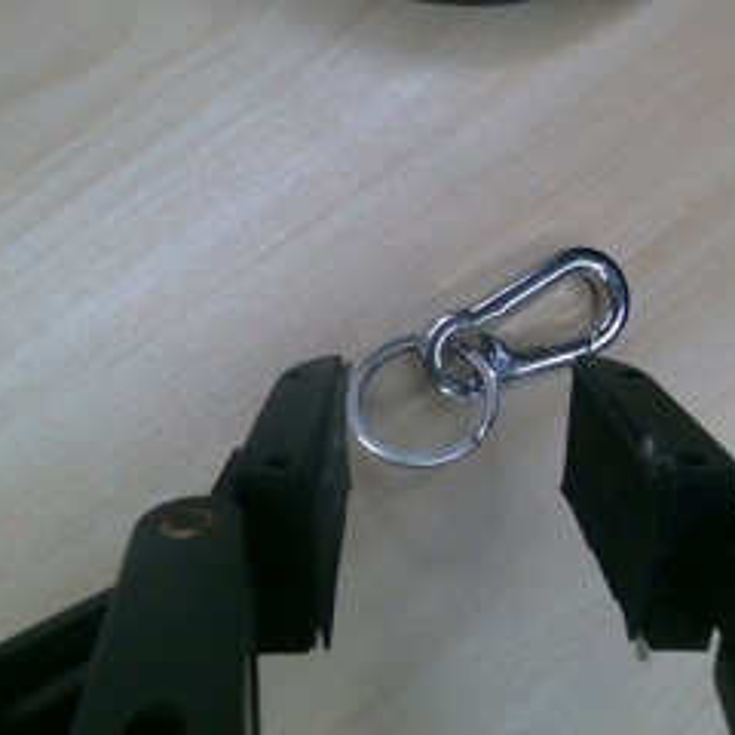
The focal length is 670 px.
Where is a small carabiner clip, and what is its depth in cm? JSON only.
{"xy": [516, 362], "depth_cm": 14.1}
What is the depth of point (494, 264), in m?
0.143
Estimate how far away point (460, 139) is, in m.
0.141
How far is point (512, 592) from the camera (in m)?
0.146
